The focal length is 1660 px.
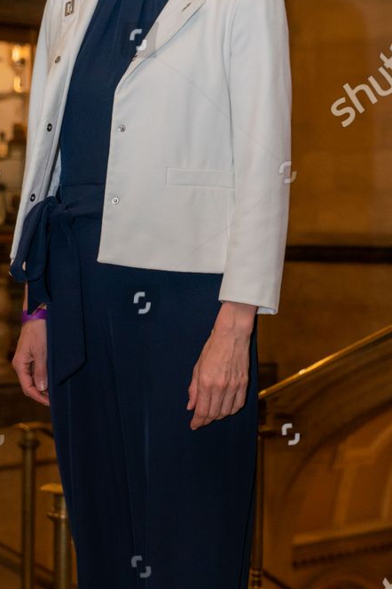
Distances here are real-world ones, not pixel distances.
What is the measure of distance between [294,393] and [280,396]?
227 millimetres

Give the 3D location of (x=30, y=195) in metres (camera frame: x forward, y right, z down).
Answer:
(2.95, -0.29, -0.17)

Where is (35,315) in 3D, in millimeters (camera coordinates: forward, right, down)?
(3048, -294, 39)

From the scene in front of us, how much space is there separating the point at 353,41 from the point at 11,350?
344cm

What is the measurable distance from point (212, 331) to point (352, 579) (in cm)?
1076

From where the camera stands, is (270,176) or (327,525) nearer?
(270,176)

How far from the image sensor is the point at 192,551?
2.82 meters

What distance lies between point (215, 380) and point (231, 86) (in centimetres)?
49

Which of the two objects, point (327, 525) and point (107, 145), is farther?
point (327, 525)

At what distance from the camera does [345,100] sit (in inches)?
478

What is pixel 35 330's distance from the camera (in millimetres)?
3072

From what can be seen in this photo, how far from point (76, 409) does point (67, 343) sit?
13 centimetres

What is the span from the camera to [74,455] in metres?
2.94

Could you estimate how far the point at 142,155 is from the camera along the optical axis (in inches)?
109

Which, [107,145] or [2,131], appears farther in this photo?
[2,131]

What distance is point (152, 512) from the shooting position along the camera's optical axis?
2.83 m

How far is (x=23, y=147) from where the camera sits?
14.3 metres

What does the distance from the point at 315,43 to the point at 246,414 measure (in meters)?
9.62

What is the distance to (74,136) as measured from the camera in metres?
2.91

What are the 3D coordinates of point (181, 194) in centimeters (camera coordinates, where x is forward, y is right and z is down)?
(278, -2, -17)

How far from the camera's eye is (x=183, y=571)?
2816 millimetres
